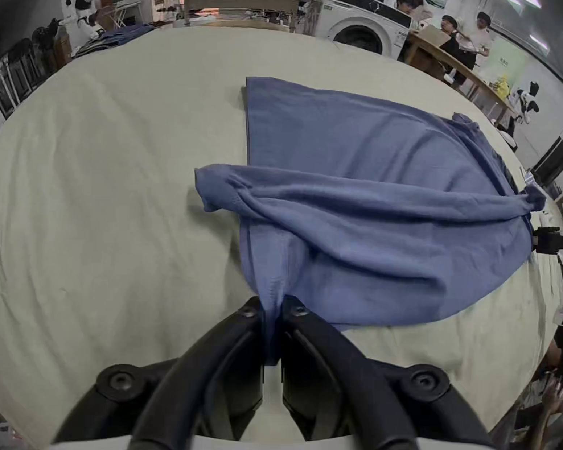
- How far away does the point at (368, 67) sit from the point where this was shot in millimeters? Leave out the unit.
= 436
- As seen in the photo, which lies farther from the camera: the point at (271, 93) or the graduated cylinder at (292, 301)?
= Can't see any graduated cylinder
- Locate any cloth and estimate the distance from the camera (millimeters).
= (355, 199), 170 millimetres
